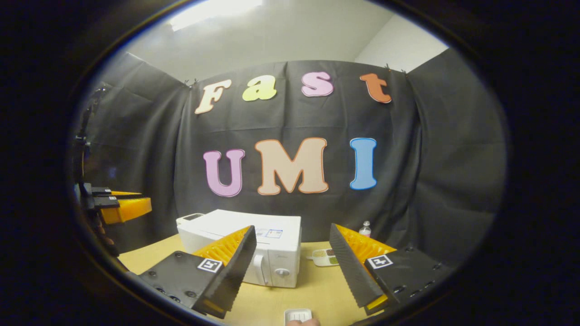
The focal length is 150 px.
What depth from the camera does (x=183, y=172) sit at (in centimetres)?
83.1

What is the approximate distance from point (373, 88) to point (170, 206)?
1.687 meters

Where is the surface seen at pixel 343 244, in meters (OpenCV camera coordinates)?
(0.046, 0.078, 0.103)

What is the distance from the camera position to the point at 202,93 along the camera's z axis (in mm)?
857

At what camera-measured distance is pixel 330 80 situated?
761 mm

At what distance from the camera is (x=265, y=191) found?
774 millimetres

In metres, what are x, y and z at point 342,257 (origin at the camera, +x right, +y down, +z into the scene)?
(0.045, 0.090, 0.096)

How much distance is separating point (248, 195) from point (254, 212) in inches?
4.43

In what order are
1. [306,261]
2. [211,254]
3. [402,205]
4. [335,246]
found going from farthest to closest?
1. [402,205]
2. [306,261]
3. [335,246]
4. [211,254]

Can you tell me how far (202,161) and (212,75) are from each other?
3.011 ft

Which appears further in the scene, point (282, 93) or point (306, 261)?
point (282, 93)

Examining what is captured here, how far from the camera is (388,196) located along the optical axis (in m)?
0.691

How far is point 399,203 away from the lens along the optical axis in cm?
68.5

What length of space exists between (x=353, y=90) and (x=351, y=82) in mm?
85

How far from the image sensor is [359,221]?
2.334 feet

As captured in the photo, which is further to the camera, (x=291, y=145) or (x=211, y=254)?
(x=291, y=145)

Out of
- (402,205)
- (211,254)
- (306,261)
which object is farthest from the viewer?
(402,205)

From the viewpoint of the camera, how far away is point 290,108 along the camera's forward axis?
77.7 centimetres

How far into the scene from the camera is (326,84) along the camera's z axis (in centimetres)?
76.6

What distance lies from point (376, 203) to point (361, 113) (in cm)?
59.1

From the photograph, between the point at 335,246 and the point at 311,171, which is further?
the point at 311,171

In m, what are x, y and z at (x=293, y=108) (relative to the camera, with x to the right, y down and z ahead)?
(0.021, -0.365, 0.775)

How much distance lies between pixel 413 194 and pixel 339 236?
93.1 centimetres
